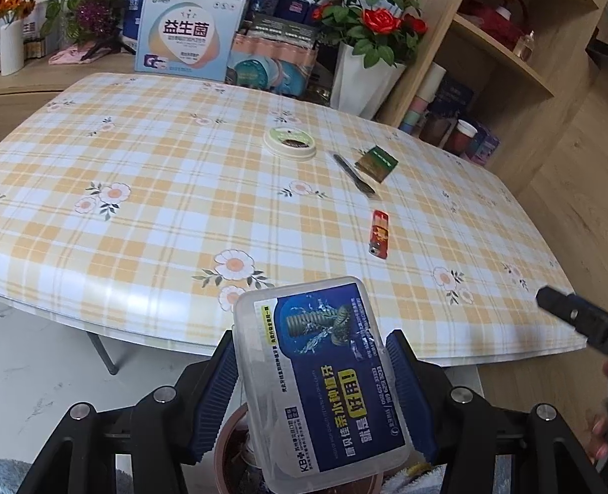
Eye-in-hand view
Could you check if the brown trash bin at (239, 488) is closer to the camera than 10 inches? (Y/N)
N
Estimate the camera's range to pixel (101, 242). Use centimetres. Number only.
25.8
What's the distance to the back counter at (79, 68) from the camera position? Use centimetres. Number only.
61.5
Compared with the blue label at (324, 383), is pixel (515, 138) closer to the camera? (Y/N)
N
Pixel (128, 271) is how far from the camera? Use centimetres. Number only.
25.0
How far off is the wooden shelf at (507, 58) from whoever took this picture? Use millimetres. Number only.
581
